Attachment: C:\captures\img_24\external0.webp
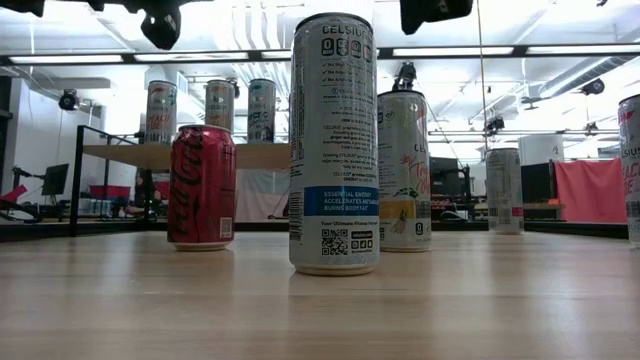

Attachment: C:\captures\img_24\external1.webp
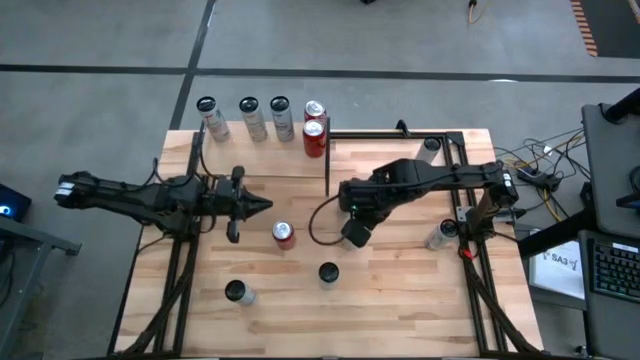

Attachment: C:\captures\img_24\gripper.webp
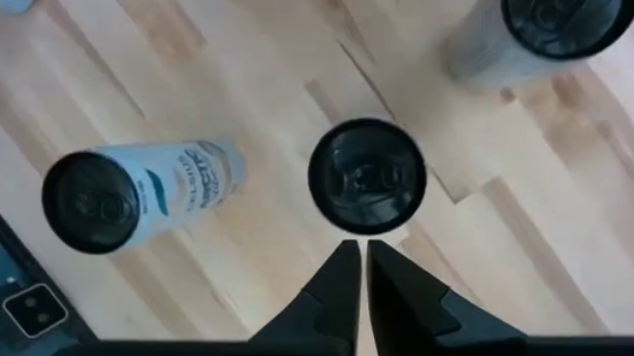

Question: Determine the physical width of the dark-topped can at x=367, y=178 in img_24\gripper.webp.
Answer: 54 millimeters.

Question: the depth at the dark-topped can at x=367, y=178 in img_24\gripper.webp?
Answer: 180 millimeters.

